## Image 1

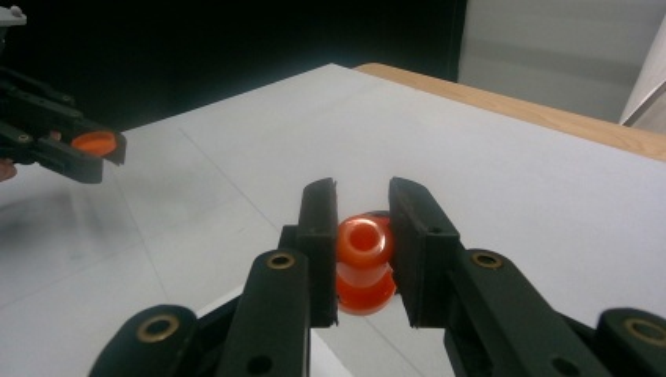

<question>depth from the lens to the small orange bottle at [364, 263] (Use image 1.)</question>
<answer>9.2 cm.</answer>
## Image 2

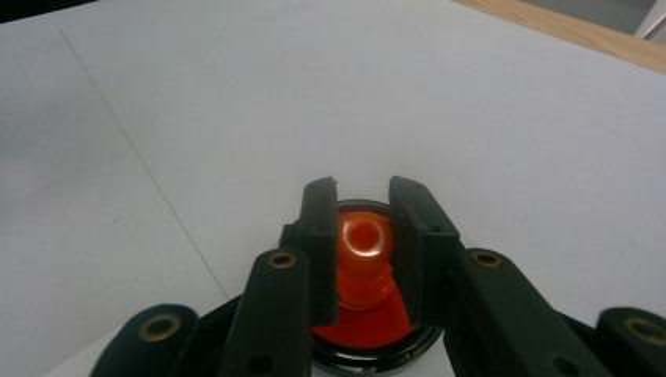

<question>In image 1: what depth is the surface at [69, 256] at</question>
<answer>27.4 cm.</answer>
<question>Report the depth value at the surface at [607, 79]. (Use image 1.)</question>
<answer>129.5 cm.</answer>
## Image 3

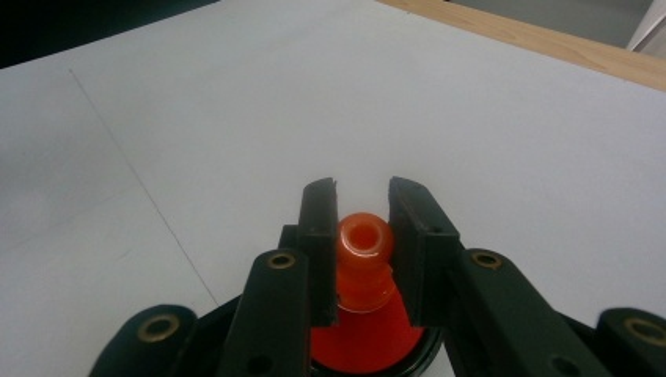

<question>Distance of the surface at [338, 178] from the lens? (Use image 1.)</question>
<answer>32.9 cm.</answer>
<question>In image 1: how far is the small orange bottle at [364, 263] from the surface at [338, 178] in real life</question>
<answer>23.9 cm.</answer>
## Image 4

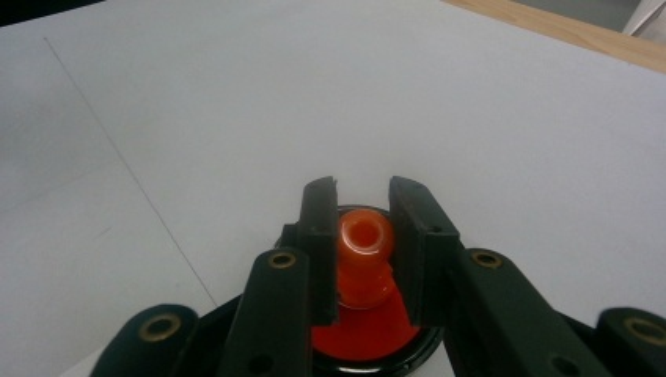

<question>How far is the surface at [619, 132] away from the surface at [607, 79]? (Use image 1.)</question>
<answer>122.5 cm.</answer>
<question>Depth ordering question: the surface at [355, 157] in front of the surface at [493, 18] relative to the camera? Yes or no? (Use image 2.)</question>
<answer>Yes.</answer>
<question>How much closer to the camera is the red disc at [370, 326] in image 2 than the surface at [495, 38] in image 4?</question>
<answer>16.7 cm.</answer>
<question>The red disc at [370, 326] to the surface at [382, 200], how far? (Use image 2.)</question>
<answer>7.7 cm.</answer>
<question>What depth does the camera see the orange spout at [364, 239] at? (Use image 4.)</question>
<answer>9.3 cm.</answer>
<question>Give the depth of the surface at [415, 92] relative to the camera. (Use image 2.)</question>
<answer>22.2 cm.</answer>
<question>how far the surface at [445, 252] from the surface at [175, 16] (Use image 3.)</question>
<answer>42.2 cm.</answer>
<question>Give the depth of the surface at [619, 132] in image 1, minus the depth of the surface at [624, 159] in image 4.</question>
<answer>20.1 cm.</answer>
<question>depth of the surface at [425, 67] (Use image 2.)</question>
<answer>24.2 cm.</answer>
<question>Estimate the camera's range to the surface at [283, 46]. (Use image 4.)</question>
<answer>26.5 cm.</answer>
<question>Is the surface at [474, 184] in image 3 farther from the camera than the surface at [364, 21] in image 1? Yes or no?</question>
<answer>No.</answer>
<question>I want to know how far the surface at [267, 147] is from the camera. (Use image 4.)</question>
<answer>19.0 cm.</answer>
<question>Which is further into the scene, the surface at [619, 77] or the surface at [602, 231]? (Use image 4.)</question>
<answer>The surface at [619, 77].</answer>
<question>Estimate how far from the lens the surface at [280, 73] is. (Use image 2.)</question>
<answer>24.2 cm.</answer>
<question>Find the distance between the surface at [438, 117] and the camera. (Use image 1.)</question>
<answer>41.0 cm.</answer>
